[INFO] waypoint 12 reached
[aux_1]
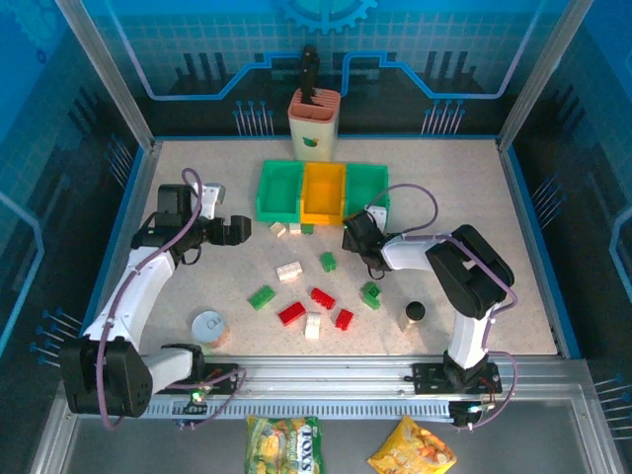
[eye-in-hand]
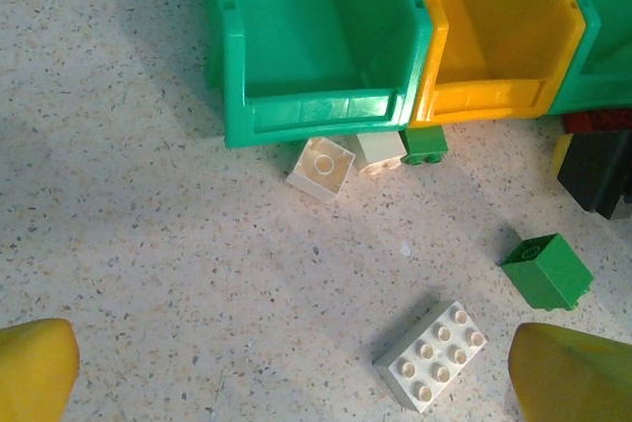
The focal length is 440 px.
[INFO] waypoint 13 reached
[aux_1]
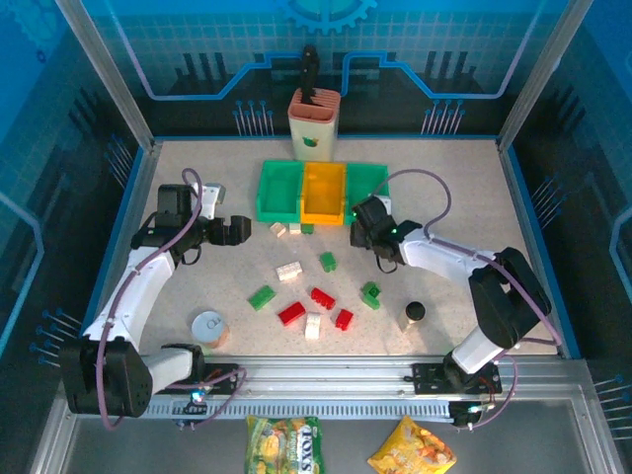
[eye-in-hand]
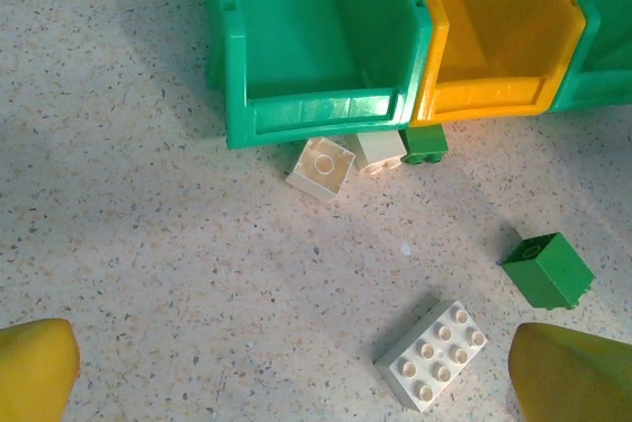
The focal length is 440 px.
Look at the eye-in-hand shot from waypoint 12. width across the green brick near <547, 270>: 4.3 centimeters.
